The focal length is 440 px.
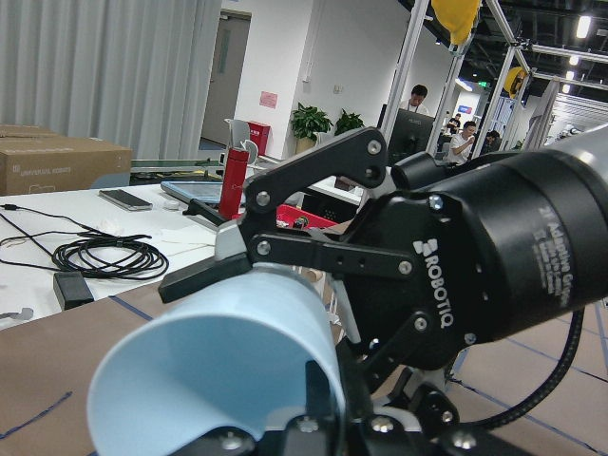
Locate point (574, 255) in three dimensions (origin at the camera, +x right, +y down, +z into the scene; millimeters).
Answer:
(101, 9, 165)

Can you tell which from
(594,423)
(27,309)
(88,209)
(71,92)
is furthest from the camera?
(71,92)

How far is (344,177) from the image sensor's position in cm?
17.6

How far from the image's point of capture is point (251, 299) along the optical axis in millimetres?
141

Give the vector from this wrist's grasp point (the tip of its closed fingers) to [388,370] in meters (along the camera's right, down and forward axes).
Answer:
(0.021, 0.000, 0.020)

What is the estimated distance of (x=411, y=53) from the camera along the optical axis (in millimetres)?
1278

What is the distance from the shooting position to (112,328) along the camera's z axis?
0.600m

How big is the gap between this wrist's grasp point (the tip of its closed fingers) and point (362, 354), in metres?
0.029

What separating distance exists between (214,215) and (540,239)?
1.196m

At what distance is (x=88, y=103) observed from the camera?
11.943ft

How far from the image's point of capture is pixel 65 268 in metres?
0.857

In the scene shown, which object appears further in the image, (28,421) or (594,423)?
(594,423)

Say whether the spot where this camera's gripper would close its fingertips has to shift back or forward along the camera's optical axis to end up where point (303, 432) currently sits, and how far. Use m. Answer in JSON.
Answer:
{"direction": "back", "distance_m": 0.050}

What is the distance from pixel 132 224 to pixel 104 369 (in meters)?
1.088

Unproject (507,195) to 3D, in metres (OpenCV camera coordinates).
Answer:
(0.080, -0.014, 0.174)

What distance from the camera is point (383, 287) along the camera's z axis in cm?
18.2

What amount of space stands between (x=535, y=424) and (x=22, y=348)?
0.676 m

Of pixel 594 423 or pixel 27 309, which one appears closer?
pixel 594 423

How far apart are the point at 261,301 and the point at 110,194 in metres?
1.338

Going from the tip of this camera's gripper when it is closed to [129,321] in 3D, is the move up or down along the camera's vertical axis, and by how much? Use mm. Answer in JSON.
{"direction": "down", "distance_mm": 72}

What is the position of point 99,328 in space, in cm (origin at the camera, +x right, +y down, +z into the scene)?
(-27.9, 13.2, 59.3)

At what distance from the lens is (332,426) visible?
117 mm

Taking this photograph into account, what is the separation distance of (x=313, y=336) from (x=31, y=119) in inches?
154.00

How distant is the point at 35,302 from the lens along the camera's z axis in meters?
0.743

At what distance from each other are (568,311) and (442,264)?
0.173 ft

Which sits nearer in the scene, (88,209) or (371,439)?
(371,439)

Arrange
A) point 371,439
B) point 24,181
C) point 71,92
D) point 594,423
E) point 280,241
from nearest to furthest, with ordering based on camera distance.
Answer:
1. point 371,439
2. point 280,241
3. point 594,423
4. point 24,181
5. point 71,92
